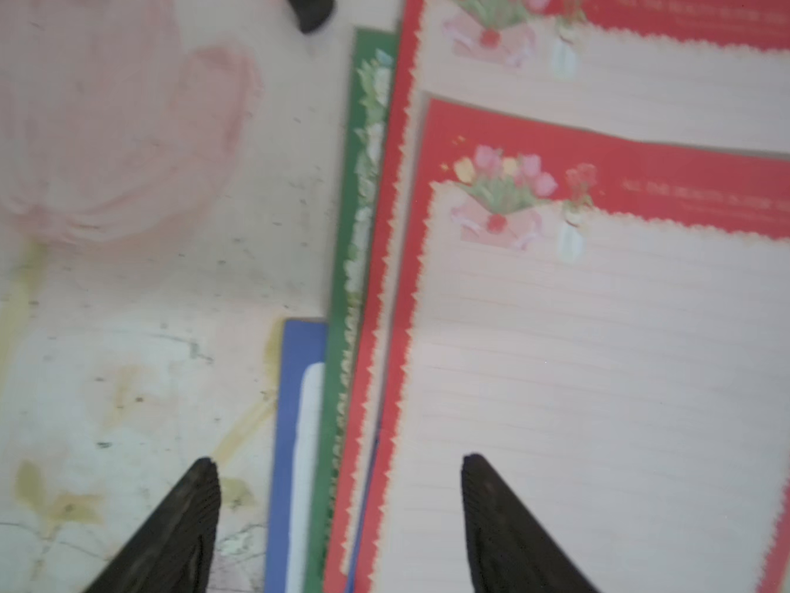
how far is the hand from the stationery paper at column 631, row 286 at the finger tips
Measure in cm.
13.7 centimeters.
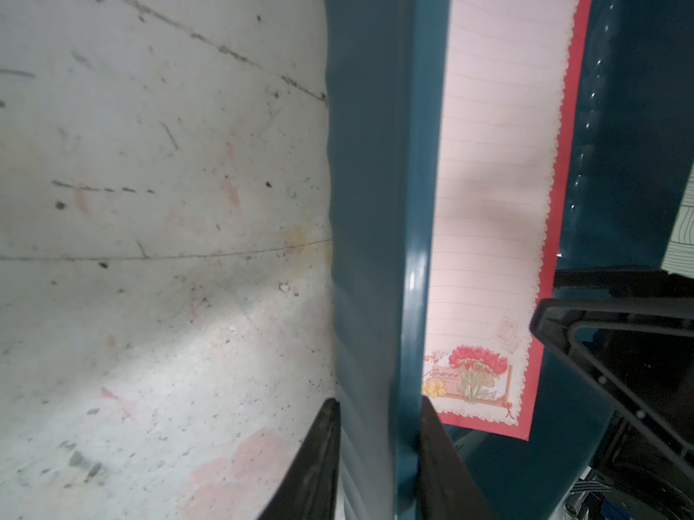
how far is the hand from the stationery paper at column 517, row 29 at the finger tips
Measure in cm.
16.2 centimeters.
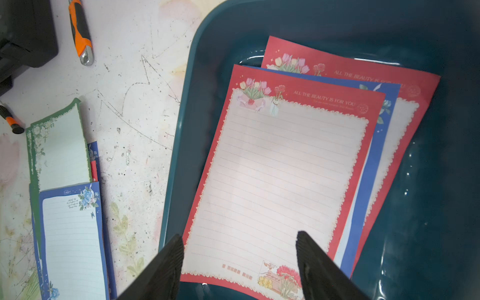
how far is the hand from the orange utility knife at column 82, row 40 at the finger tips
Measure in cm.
41.1 centimeters.
